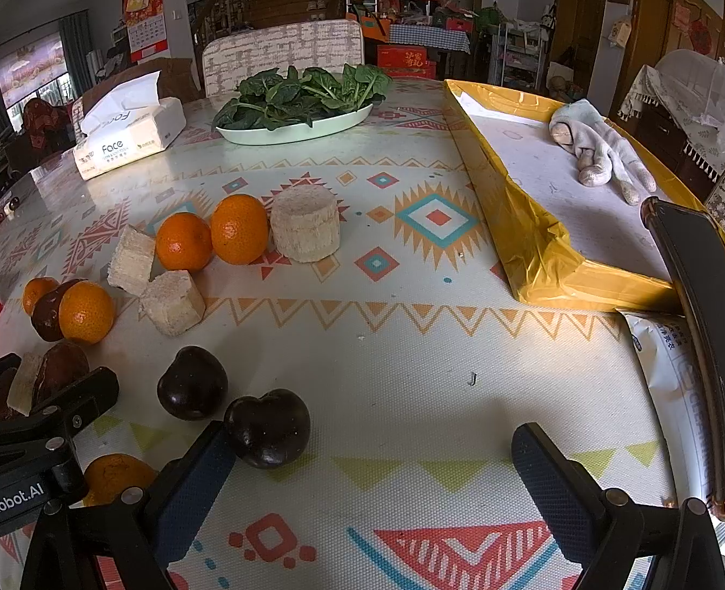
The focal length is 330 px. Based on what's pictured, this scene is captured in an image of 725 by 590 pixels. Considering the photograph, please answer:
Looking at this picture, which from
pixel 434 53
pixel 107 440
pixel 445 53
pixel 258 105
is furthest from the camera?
pixel 445 53

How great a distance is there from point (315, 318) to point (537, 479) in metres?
0.109

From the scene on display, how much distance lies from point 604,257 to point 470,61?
3.784 metres

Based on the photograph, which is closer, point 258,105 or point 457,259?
point 457,259

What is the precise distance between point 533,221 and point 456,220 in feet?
0.222

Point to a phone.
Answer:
(719, 349)

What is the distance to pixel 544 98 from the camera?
313mm

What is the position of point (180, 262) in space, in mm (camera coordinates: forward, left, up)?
(151, 93, 19)

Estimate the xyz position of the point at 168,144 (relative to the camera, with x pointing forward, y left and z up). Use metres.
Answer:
(0.324, 0.235, 0.189)

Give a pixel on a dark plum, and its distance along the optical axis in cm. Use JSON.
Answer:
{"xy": [267, 427], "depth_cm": 9.3}

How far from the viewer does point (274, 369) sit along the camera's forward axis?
0.425 feet

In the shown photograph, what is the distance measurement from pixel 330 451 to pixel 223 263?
0.119 meters

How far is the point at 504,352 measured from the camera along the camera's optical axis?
0.131 m

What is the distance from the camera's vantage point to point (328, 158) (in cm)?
25.5

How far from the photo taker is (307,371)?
5.06 inches

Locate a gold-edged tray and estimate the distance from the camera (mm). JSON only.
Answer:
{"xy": [534, 247], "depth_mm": 127}

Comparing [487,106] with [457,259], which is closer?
[457,259]

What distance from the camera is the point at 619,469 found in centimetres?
9.0

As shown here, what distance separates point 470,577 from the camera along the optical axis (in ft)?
0.240

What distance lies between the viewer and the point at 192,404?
0.332 feet
